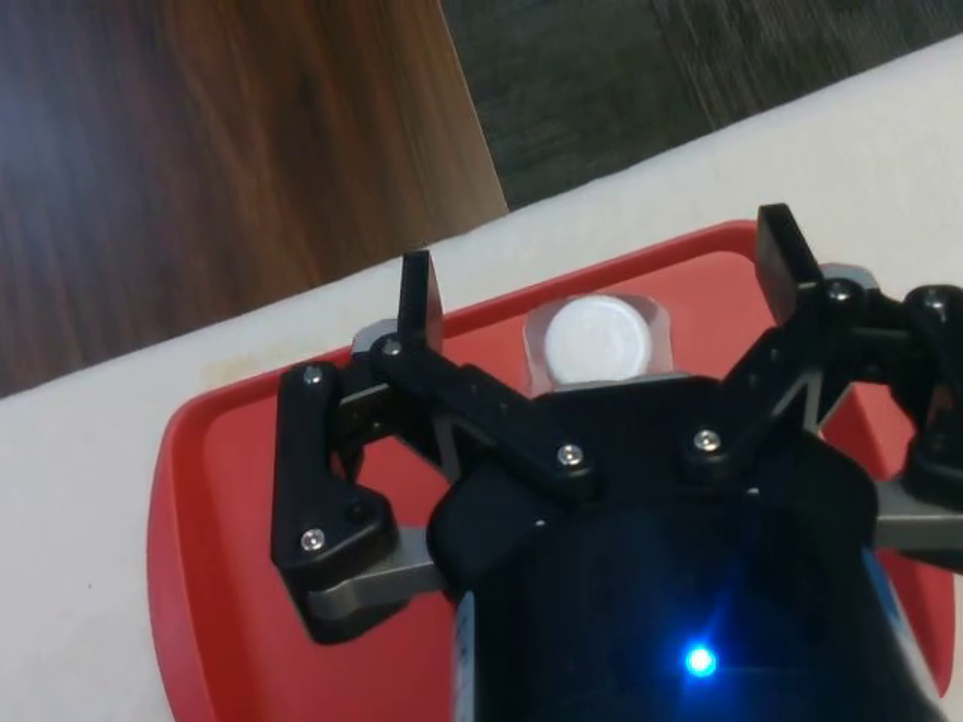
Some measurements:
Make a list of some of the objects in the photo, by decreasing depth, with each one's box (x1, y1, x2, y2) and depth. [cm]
red plastic tray: [147, 223, 954, 722]; 48.2 cm
clear bottle white cap: [545, 295, 653, 384]; 26.9 cm

